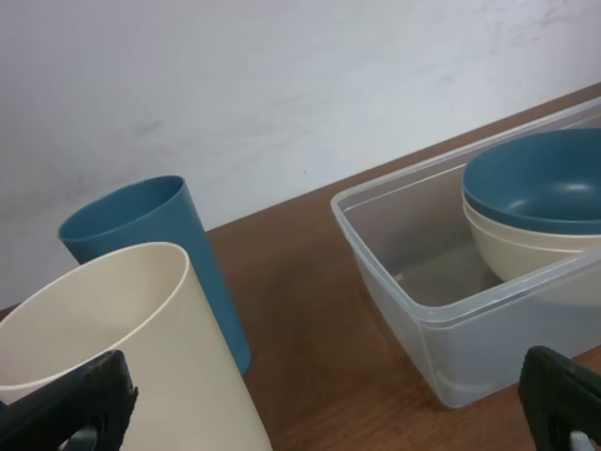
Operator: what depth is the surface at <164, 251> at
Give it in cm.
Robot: ~21.6 centimeters
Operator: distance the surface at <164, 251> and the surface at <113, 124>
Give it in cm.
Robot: ~40.2 centimeters
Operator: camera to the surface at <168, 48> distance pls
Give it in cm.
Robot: ~52.9 centimeters
